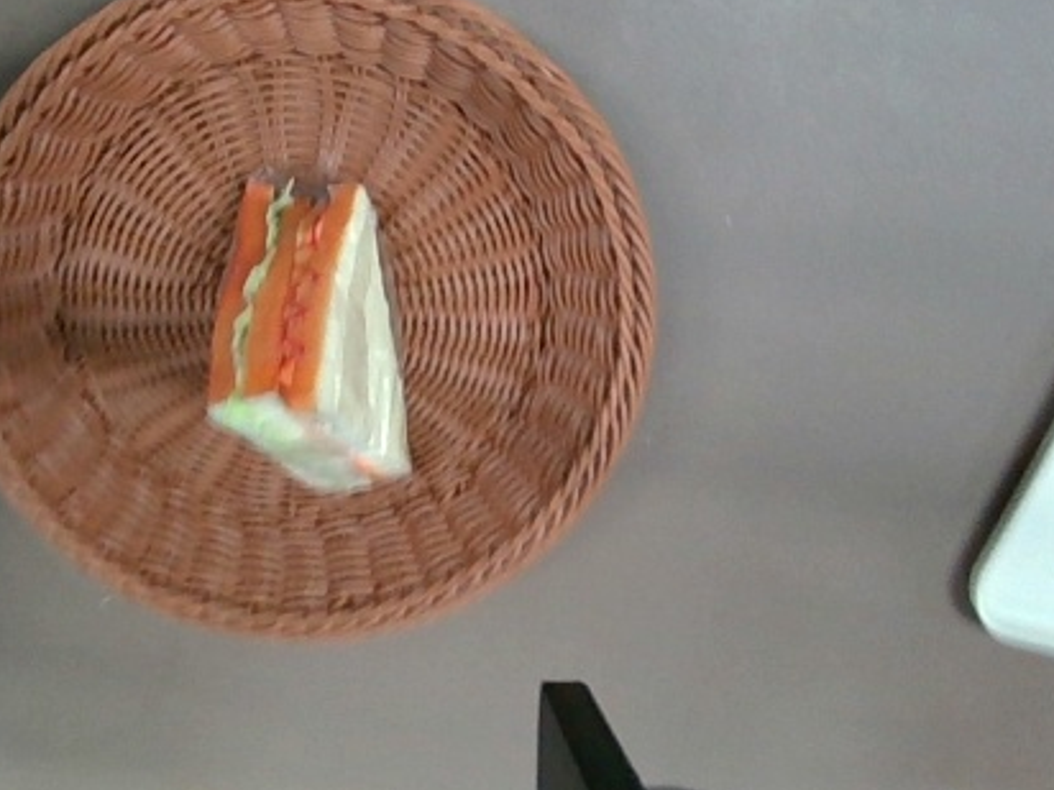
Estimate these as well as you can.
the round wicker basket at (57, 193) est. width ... 0.288 metres
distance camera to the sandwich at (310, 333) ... 0.350 metres
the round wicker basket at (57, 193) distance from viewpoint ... 0.418 metres
